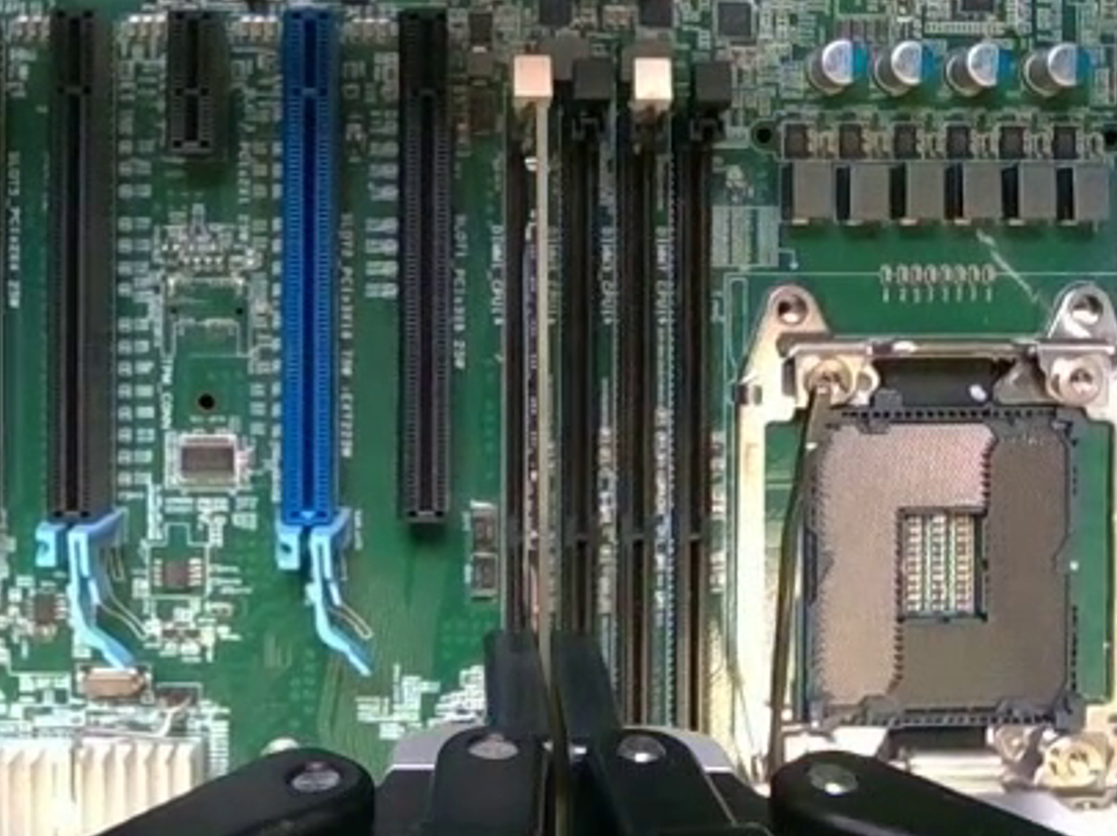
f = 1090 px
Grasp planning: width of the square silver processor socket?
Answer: 46 millimeters
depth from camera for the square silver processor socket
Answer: 201 millimeters
